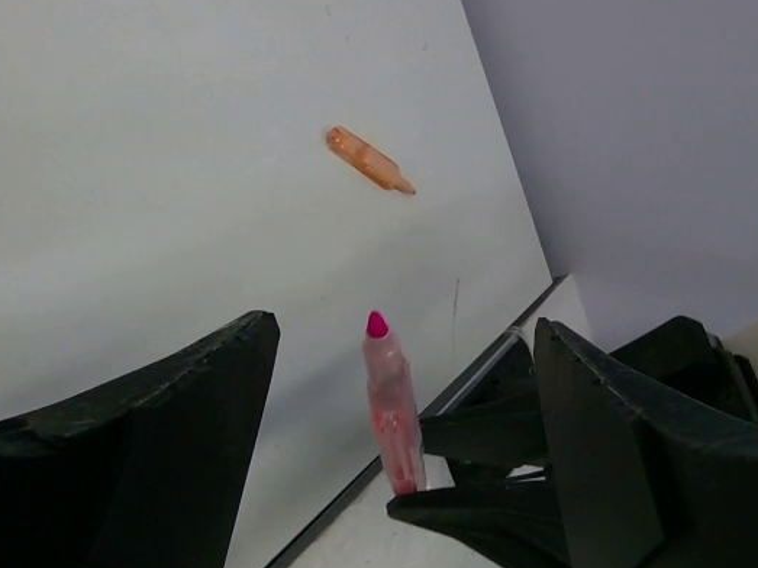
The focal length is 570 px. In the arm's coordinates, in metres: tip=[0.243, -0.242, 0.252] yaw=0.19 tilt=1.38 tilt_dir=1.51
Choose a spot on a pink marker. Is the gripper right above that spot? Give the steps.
Pink marker: at (390, 393)
Spot straight below the gripper: (46, 399)
Offset right in the image ≈ 0.021 m
Offset up in the image ≈ -0.012 m
Image right, in the arm's axes = (cos(yaw), sin(yaw)) = (cos(0.19), sin(0.19)) = (0.982, 0.189)
Image up, in the arm's axes = (-sin(yaw), cos(yaw)) = (-0.189, 0.982)
Move = offset right * image right + offset up * image up = 0.021 * (0.982, 0.189) + (-0.012) * (-0.189, 0.982) = (0.023, -0.008) m
Target = tip + move = (0.243, -0.242) + (0.023, -0.008) = (0.266, -0.250) m
Length of the move = sqrt(0.023^2 + (-0.008)^2) = 0.024 m
Lined up (within 0.02 m)? 0.024 >= 0.02, so no
